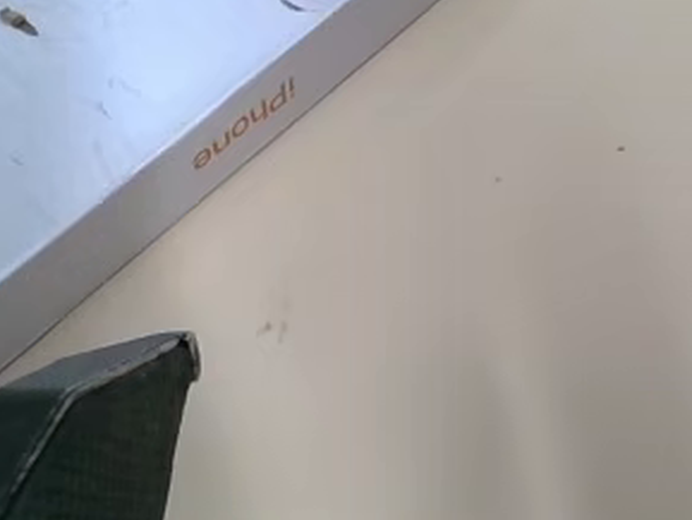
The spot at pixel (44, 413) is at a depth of 72 millimeters.
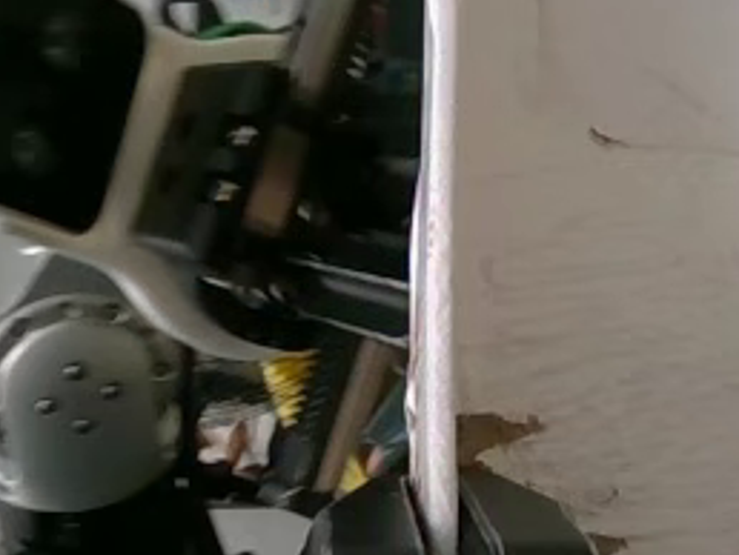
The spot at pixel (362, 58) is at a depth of 194 millimeters.
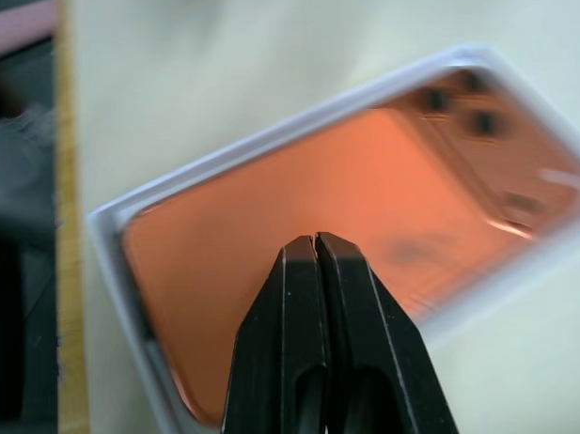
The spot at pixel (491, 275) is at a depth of 129 millimeters.
